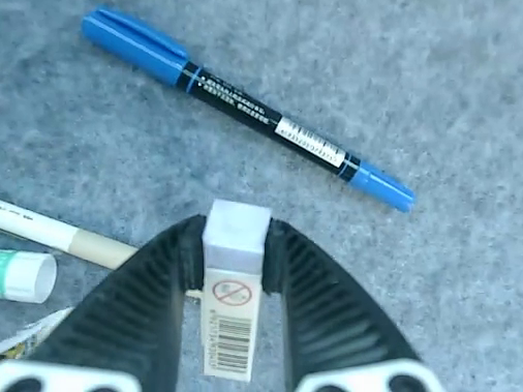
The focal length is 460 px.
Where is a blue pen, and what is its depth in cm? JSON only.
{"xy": [243, 107], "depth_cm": 17.6}
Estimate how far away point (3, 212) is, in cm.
18.9
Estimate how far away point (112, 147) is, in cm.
19.1
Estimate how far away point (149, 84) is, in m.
0.18
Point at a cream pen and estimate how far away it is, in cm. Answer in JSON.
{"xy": [16, 218], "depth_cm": 18.9}
